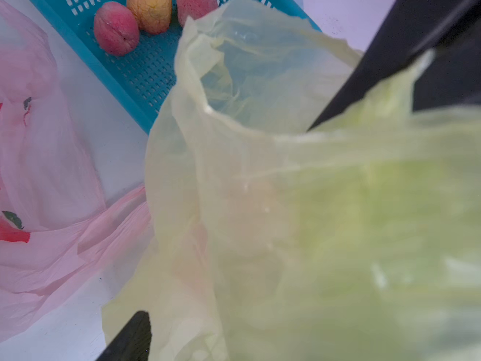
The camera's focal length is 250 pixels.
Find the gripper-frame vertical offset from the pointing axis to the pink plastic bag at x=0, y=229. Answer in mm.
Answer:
down: 102 mm
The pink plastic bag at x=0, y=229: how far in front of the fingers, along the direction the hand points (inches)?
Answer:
approximately 7.5 in
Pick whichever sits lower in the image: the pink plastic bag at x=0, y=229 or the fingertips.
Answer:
the fingertips
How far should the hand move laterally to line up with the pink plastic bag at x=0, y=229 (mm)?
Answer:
left: 286 mm
